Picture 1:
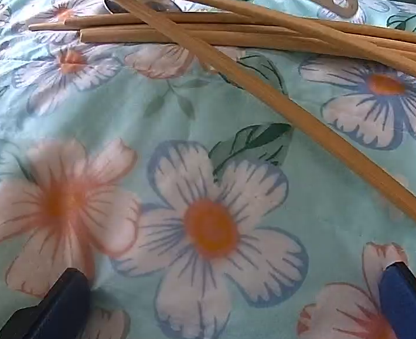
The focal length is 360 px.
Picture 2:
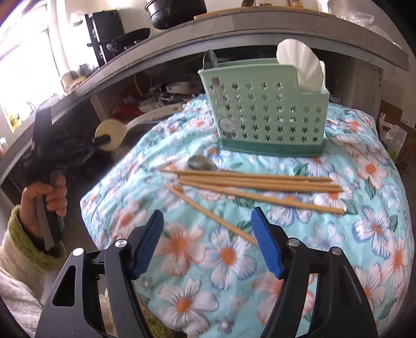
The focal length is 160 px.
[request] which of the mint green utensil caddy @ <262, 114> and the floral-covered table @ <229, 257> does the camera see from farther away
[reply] mint green utensil caddy
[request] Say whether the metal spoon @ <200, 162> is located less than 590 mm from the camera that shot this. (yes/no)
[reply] Yes
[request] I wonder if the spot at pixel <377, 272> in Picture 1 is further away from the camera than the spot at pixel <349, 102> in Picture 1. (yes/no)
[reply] No
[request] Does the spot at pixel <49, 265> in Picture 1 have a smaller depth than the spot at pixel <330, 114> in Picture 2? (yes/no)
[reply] Yes
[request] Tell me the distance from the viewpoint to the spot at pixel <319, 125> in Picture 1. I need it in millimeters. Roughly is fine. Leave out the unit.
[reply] 125
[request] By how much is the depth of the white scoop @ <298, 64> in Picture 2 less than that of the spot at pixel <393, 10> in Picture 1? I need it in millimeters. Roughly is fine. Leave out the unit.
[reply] 44
